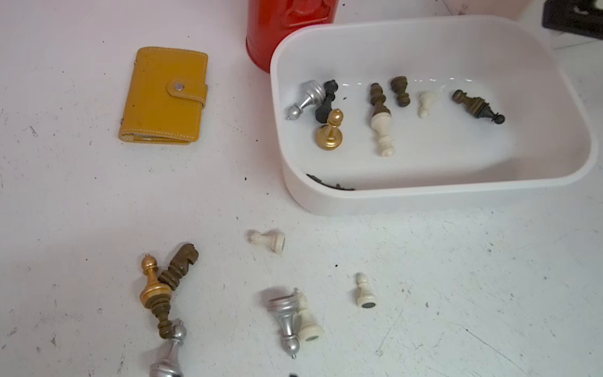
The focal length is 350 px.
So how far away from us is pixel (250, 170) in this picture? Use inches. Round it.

13in.

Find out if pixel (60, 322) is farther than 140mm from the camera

Yes.

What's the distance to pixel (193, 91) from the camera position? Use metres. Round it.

0.35m.

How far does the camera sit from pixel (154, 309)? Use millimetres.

252mm.

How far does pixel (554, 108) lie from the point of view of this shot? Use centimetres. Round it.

37cm.

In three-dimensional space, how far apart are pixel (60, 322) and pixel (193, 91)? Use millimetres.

232mm.

